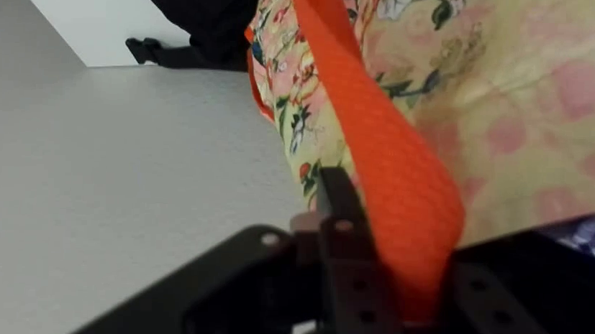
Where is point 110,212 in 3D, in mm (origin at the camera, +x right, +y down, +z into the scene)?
(-235, 57, 648)

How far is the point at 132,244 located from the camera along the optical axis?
60.8 cm

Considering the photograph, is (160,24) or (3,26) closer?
(160,24)

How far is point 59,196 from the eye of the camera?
0.69 m

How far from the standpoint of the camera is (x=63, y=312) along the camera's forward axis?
58.0 cm

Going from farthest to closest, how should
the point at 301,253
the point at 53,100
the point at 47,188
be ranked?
the point at 53,100 > the point at 47,188 > the point at 301,253

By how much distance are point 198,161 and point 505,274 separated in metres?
0.57

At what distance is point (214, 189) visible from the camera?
0.63 meters

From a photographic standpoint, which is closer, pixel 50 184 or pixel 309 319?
pixel 309 319

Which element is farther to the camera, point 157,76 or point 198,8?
point 157,76

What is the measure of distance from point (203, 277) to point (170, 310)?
0.037 feet

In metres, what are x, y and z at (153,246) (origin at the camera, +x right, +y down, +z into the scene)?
(-0.166, 0.092, 0.599)

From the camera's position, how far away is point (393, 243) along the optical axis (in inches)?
4.76

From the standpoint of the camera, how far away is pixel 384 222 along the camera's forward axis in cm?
12.4

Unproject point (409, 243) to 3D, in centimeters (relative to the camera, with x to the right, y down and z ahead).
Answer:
(2.4, 1.7, 11.9)

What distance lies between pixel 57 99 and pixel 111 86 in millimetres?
103

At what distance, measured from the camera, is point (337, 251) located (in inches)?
4.64

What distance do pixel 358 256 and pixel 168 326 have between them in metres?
0.04

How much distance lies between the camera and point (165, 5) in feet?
1.88

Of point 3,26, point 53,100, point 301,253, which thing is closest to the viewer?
point 301,253

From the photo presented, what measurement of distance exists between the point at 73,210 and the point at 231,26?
0.31 m

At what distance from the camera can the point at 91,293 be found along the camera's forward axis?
58.7 cm

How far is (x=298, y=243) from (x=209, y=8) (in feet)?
1.65
